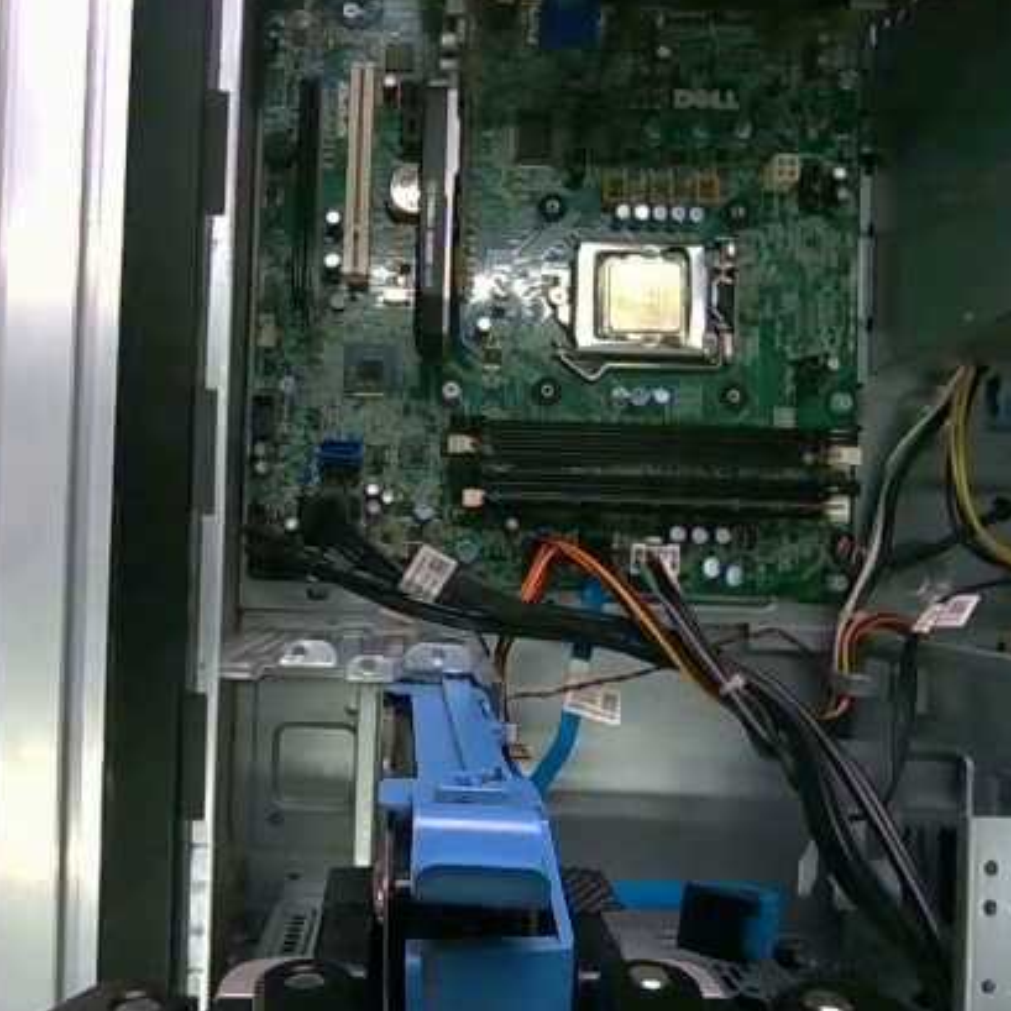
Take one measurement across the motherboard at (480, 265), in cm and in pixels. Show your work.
Real size: about 24.4 cm
Edge pixels: (259, 255), (856, 284)
Size in pixels = sqrt((856 - 259)^2 + (284 - 255)^2) = 598 px
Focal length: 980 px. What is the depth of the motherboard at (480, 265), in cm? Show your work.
Depth = focal length * real size / size in pixels = 980 * 24.4 / 598 = 40.0 cm
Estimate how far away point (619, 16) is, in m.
0.401
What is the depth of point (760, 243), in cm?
39.8
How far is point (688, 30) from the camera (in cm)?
40.1
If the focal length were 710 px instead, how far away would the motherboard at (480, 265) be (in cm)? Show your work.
Depth = focal length * real size / size in pixels = 710 * 24.4 / 598 = 29.0 cm
